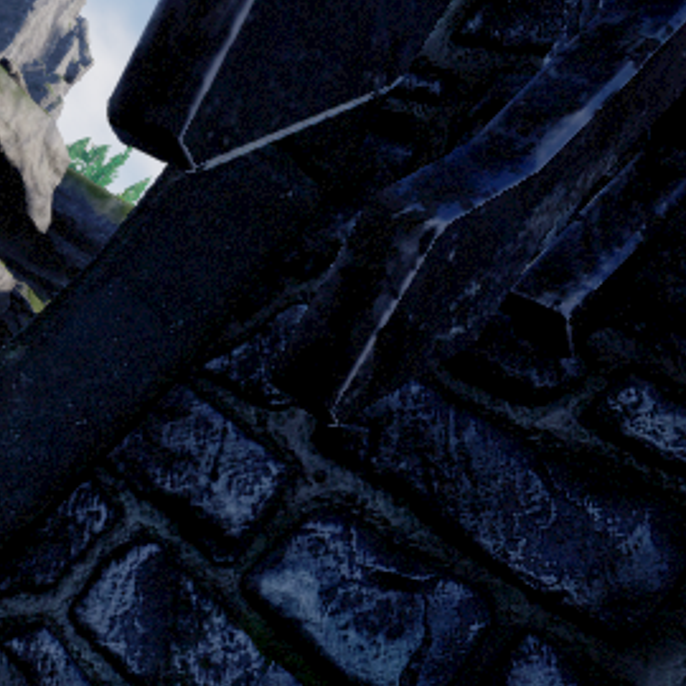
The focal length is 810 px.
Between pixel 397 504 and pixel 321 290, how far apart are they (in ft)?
1.86

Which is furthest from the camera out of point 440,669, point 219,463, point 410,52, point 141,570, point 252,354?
point 252,354

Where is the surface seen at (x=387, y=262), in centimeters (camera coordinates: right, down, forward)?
(6, -11, 125)

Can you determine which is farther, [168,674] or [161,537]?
[161,537]

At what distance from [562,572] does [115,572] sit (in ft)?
3.17

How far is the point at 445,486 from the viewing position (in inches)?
64.7

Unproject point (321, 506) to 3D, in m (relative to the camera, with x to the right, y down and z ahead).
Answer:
(-0.05, 0.36, 1.72)

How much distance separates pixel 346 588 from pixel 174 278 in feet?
3.05

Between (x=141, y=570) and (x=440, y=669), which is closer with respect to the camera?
(x=440, y=669)

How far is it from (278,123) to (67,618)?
1.29 meters

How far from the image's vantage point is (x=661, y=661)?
1.33 metres

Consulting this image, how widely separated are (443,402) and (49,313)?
3.42 ft

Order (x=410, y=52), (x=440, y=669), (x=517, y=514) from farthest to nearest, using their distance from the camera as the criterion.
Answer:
1. (x=517, y=514)
2. (x=440, y=669)
3. (x=410, y=52)

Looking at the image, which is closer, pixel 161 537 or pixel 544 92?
pixel 544 92

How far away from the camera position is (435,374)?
1.80 metres

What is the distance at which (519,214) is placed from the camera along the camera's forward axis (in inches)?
53.3

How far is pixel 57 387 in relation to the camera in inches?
77.2

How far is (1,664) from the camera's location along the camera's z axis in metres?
1.70

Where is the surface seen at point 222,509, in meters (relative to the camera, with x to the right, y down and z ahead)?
(-0.28, 0.38, 1.79)

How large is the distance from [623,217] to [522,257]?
1.31 feet

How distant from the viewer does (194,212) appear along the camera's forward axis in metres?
2.10

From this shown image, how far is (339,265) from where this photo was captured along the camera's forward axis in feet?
4.26

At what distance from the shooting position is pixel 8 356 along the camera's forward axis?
2022mm
